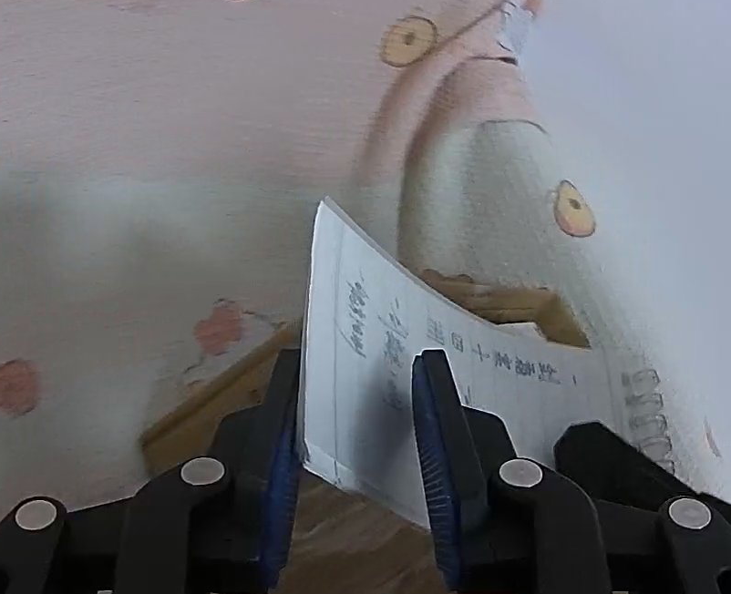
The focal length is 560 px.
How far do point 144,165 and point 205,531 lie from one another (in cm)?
39.1

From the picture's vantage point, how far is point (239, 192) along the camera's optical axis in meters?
0.487

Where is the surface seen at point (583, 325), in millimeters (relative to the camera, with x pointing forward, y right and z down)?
(469, 192, 29)

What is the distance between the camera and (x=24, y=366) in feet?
0.993

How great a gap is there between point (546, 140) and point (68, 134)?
0.445m

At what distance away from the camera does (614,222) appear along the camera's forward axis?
556 mm

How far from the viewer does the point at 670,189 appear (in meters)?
0.543

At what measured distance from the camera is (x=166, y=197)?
1.422 ft

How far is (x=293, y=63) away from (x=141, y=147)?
5.92 inches

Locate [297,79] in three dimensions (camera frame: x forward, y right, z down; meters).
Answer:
(0.461, -0.060, -0.189)

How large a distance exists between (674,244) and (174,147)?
0.512 meters

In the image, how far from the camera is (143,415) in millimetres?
356

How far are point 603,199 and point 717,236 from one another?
138 millimetres

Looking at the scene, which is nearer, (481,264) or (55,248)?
(55,248)

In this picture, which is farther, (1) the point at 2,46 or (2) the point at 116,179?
(2) the point at 116,179

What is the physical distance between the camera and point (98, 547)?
0.067 meters

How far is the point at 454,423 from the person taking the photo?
9.8cm

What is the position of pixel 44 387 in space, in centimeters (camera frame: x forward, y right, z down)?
(30.8, -20.1, 6.3)

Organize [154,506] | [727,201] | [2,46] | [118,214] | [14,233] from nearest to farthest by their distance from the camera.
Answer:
[154,506] < [2,46] < [14,233] < [118,214] < [727,201]

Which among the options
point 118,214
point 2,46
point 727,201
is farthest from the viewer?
point 727,201

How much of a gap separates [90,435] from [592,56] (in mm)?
625

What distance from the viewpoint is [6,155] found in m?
0.315
